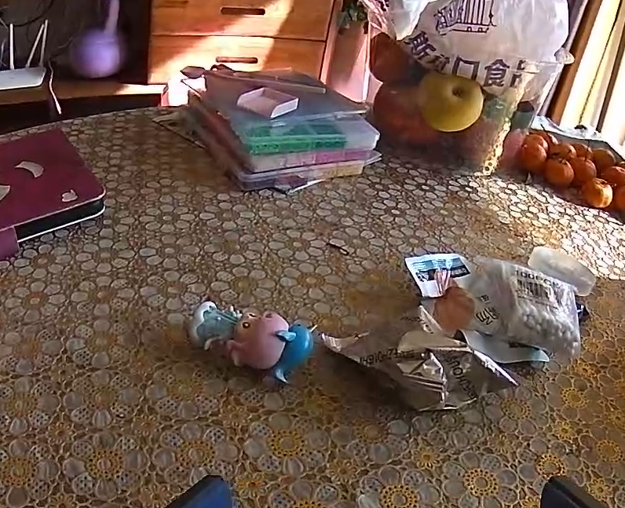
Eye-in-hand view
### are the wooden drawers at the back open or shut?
shut

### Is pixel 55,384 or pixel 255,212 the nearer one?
pixel 55,384

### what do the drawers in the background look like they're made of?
wood

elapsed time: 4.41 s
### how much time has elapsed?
4.41 seconds have elapsed.

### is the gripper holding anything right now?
no, the gripper isn't holding anything.

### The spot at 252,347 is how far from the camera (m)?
0.320

